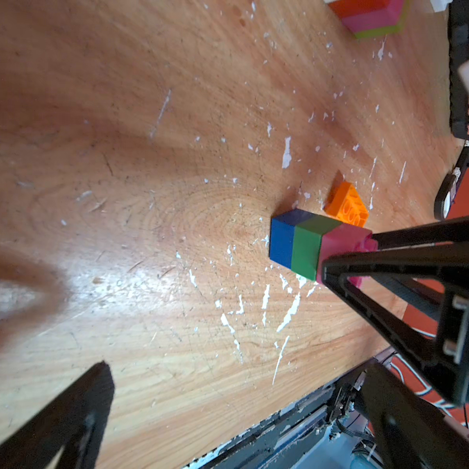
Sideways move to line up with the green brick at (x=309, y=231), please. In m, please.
right: 0.046
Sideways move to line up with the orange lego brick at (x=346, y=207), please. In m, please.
right: 0.097
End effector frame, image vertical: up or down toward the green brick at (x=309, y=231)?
up
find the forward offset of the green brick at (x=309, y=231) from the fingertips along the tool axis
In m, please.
0.084
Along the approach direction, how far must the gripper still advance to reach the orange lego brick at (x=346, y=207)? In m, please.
0.154
